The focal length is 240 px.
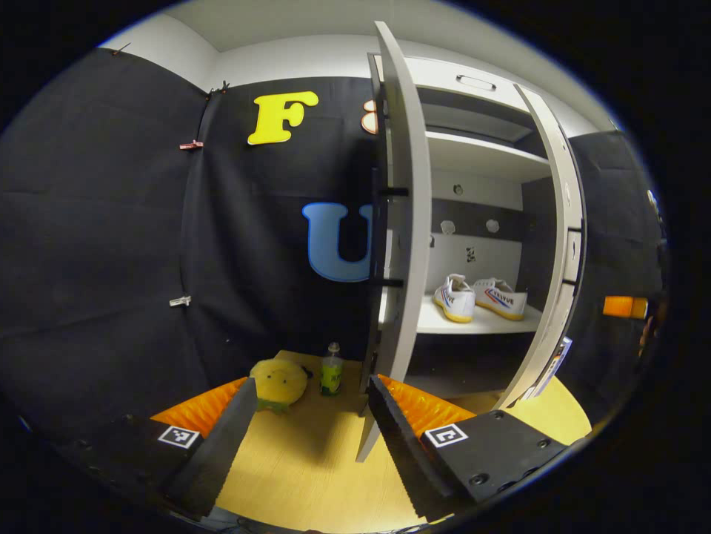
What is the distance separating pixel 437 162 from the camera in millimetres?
587

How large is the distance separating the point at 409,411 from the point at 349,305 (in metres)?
0.736

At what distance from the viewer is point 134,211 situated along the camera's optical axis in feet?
1.541

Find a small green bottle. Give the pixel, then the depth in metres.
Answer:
(332, 369), 0.595 metres

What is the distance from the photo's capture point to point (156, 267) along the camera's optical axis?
0.587m

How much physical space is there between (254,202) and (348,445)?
90.8cm

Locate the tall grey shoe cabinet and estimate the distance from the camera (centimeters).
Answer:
(480, 194), 64.5 centimeters

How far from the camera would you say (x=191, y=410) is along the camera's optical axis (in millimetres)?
77

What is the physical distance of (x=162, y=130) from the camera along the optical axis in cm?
49.2

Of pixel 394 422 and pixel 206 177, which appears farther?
pixel 206 177

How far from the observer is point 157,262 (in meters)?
0.592

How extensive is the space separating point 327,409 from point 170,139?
115.1 centimetres

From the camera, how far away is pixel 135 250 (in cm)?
49.6

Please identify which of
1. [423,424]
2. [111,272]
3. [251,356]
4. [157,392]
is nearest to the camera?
[423,424]

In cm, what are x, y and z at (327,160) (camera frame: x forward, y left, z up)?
(76.9, 8.4, 43.4)

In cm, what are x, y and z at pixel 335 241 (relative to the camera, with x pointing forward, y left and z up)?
(80.3, 6.8, 9.9)

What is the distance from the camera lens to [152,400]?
0.474 metres

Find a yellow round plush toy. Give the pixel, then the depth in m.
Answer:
[278, 383], 0.523 m

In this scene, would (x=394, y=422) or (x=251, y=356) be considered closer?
(x=394, y=422)

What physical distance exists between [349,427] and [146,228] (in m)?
0.905
